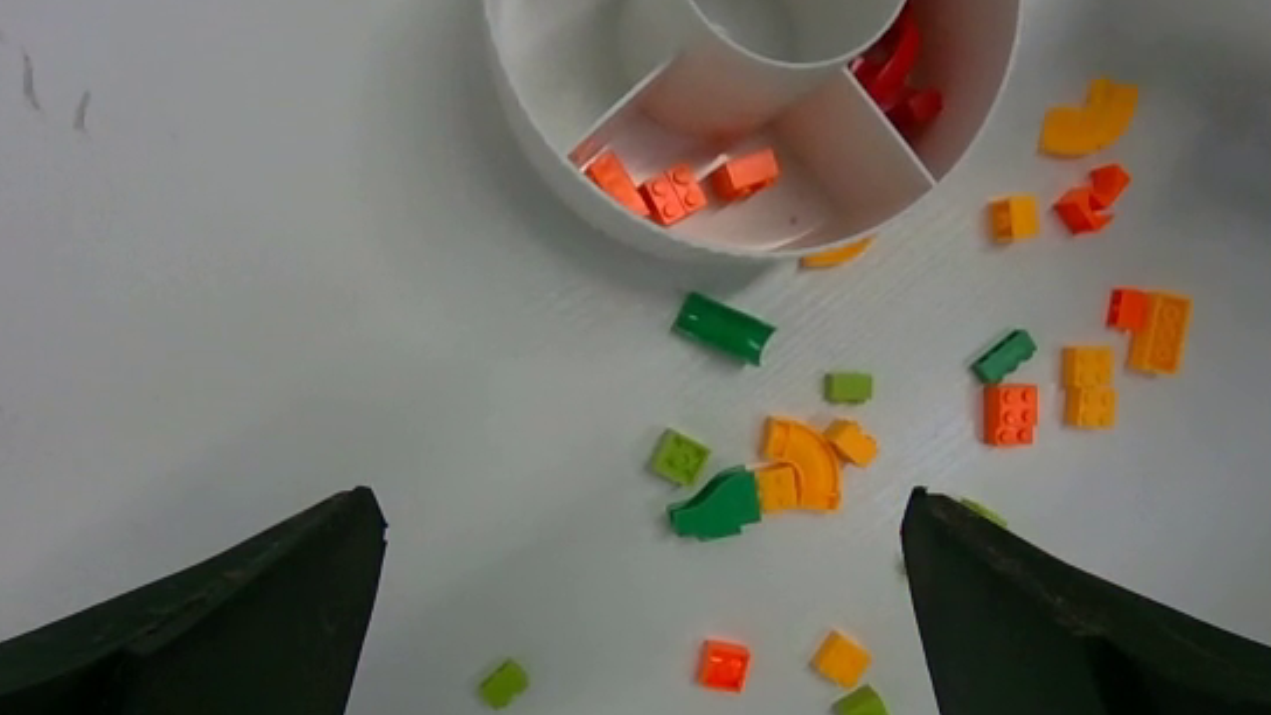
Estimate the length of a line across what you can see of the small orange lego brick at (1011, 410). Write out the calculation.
Physical size ≈ 2.4 cm
Edge pixels: (1011, 384), (1011, 445)
Size in the image = 445 - 384 = 61 px
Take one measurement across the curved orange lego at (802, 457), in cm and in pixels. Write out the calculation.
Physical size ≈ 4.3 cm
Edge pixels: (773, 416), (838, 507)
Size in the image = √((838 - 773)² + (507 - 416)²) = 112 px
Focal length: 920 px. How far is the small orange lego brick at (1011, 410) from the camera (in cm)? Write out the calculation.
Distance from the camera = focal length × physical size / size in the image = 920 × 2.4 / 61 = 36.2 cm
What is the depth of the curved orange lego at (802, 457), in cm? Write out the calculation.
Distance from the camera = focal length × physical size / size in the image = 920 × 4.3 / 112 = 35.3 cm
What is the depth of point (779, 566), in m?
0.353
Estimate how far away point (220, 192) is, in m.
0.306
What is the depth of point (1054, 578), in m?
0.101
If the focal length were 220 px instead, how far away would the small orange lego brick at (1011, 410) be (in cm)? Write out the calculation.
Distance from the camera = focal length × physical size / size in the image = 220 × 2.4 / 61 = 8.7 cm
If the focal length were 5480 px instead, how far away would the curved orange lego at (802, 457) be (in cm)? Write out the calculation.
Distance from the camera = focal length × physical size / size in the image = 5480 × 4.3 / 112 = 210.4 cm
